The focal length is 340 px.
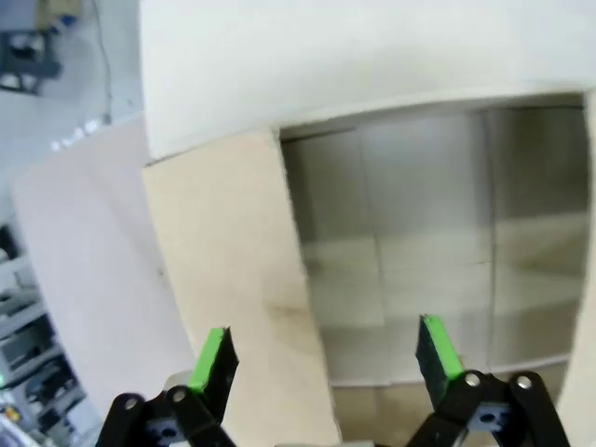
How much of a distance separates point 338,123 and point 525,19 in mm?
137

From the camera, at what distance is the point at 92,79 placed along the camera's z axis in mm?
1277

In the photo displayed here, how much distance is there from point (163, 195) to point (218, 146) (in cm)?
6.7

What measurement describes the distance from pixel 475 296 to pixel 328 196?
156mm

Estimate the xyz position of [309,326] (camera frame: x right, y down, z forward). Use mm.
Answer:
(5, 43, 145)

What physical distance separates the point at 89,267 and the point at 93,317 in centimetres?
8.3

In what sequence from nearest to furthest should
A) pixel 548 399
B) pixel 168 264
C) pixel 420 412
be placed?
pixel 548 399 → pixel 168 264 → pixel 420 412

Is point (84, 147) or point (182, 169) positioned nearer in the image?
point (182, 169)

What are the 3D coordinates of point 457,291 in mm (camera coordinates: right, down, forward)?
(138, 54, 267)

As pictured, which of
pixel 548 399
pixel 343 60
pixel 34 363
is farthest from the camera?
pixel 34 363

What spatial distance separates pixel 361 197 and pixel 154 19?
0.209 meters

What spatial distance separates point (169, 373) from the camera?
1.313 feet

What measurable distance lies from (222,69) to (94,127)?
1503 millimetres

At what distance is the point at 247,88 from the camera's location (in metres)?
0.181

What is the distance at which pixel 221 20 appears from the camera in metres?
0.175

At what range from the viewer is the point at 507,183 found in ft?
0.767

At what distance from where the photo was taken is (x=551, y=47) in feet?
0.415

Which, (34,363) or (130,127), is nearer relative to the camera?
(130,127)

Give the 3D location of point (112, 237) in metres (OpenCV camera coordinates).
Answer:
(-0.222, 0.010, 0.363)

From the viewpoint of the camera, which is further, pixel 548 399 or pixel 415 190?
pixel 415 190

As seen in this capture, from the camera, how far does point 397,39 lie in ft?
0.500

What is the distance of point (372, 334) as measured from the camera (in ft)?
0.977

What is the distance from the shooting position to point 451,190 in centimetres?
24.9
